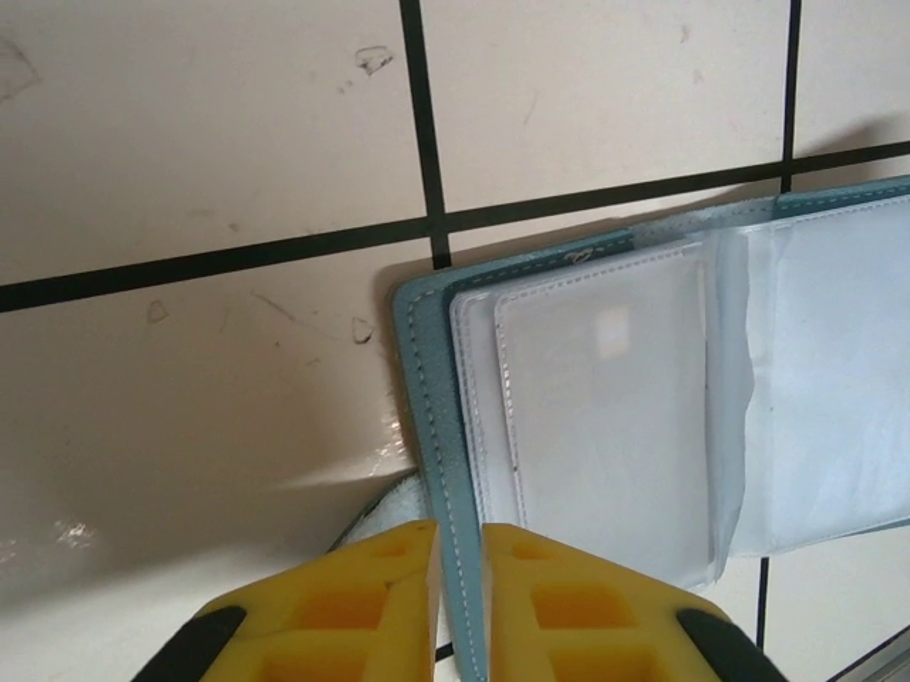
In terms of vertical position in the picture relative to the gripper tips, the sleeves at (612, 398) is further up.
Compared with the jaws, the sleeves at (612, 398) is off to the right.
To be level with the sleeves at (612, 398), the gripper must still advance 1.5 in.
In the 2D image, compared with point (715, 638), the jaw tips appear higher.
